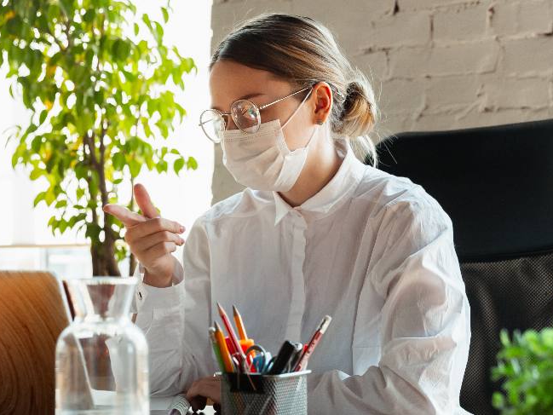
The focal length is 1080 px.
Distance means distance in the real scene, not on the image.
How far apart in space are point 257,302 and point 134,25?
1.29 metres

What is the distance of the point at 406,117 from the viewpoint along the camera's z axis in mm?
2252

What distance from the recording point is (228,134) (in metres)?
1.51

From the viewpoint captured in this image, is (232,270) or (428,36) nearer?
(232,270)

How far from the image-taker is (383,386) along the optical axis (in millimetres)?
1207

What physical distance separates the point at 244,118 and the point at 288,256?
0.22 metres

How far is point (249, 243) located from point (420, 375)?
0.46m

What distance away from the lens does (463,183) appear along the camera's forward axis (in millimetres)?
1585

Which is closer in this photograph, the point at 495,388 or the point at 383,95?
the point at 495,388

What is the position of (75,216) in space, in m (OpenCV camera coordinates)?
(-0.52, 0.02, 2.77)

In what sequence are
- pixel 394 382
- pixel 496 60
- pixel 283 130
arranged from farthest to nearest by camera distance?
pixel 496 60 → pixel 283 130 → pixel 394 382

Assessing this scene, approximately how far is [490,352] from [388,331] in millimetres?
309

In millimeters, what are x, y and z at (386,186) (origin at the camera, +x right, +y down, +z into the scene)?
(149, -29, 1504)

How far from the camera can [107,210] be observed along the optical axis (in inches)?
47.6

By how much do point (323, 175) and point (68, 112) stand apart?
1309 mm

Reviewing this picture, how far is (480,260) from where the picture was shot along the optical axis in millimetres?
1564

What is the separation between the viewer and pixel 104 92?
2691 millimetres

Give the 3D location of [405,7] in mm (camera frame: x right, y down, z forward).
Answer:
(262, -411, 2258)

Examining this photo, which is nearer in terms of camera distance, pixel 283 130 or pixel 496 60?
pixel 283 130

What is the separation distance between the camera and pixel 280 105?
1488mm

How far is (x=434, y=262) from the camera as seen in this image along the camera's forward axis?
130cm

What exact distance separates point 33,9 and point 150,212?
4.77 ft

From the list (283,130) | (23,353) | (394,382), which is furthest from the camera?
(283,130)
